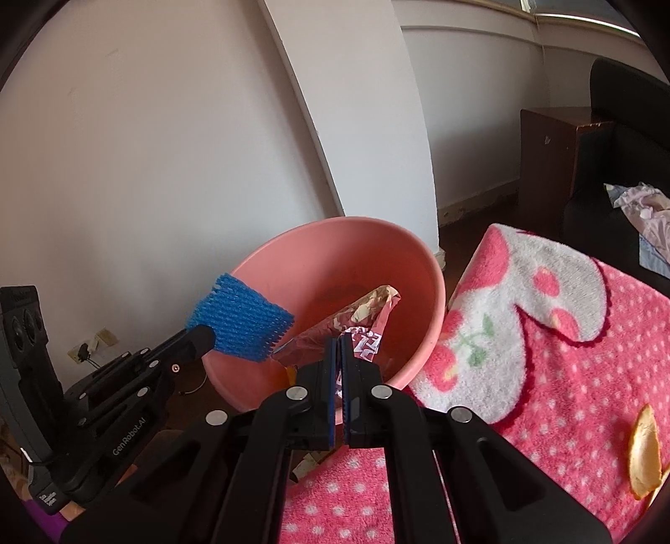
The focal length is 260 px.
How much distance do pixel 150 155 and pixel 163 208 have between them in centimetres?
16.0

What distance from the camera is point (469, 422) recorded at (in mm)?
61

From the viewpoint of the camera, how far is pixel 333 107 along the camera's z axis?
47.3 cm

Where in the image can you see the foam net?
[241,320]

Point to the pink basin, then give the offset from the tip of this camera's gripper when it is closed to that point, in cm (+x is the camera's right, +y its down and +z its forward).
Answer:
[335,234], offset (-0.2, -8.4, 17.1)

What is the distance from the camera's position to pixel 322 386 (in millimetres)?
87

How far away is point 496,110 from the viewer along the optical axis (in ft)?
2.556

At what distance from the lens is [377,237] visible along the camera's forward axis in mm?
273

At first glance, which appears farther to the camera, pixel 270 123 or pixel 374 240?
pixel 270 123

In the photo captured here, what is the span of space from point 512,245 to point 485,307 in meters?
0.084

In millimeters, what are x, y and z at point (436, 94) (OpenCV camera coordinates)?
(357, -645, 700)

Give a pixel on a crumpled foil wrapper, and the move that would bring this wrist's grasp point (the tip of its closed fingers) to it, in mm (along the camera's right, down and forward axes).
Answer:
(360,312), offset (13, -15, 17)

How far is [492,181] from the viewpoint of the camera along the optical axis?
100.9 centimetres

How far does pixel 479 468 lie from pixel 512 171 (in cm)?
140.4

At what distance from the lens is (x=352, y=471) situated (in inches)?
5.03

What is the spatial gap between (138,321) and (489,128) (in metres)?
1.647

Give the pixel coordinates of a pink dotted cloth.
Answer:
(565, 377)

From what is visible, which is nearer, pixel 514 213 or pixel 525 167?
pixel 525 167

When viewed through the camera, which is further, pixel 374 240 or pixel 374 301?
pixel 374 240

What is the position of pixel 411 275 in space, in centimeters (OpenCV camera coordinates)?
(7.2, 0.0, 24.2)

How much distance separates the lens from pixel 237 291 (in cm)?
16.9
